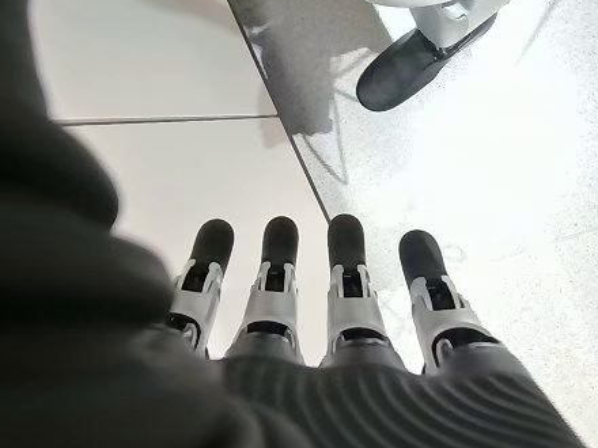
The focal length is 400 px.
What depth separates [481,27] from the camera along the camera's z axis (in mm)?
523

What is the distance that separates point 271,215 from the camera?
38.1 centimetres

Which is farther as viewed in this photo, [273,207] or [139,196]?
[273,207]

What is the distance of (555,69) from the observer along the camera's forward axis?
52.1cm

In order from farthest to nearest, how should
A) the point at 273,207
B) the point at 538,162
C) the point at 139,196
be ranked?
the point at 538,162 → the point at 273,207 → the point at 139,196

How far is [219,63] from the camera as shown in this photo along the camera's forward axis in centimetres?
40.4

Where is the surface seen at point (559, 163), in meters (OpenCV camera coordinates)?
(0.337, -0.078, 0.544)

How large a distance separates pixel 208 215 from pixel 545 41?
0.484 meters

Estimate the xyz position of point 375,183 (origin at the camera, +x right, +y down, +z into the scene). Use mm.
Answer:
(112, -58, 600)

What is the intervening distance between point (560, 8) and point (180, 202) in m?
0.520

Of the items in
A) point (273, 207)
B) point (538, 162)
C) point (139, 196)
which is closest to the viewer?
point (139, 196)

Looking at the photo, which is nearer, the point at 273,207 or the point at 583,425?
the point at 273,207

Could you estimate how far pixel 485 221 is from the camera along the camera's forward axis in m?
0.580

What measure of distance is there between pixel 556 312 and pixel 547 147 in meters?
0.231

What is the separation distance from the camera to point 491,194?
57.1cm

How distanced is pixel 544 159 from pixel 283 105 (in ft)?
1.175

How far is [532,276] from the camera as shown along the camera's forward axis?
580mm

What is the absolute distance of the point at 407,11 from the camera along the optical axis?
54.9cm

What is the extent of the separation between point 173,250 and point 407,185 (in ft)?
1.409

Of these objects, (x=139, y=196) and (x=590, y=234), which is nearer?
(x=139, y=196)

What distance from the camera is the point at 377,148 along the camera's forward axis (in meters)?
0.589

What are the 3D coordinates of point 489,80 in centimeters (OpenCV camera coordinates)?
(24.5, -18.5, 54.1)

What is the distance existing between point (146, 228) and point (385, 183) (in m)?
0.434
